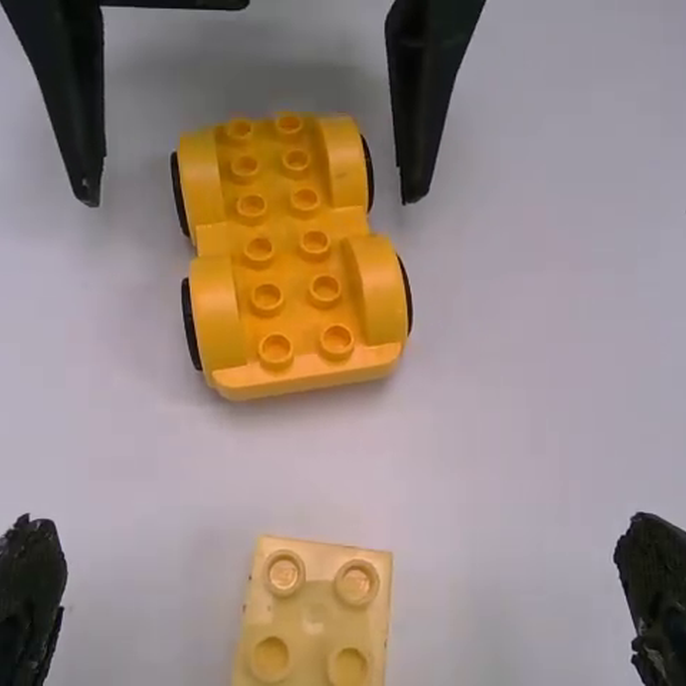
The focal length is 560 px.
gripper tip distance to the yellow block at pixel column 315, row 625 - 33 mm
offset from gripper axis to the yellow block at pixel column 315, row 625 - left 4 mm, then down 32 mm
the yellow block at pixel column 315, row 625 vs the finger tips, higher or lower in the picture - lower
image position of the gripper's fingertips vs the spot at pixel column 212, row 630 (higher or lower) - higher
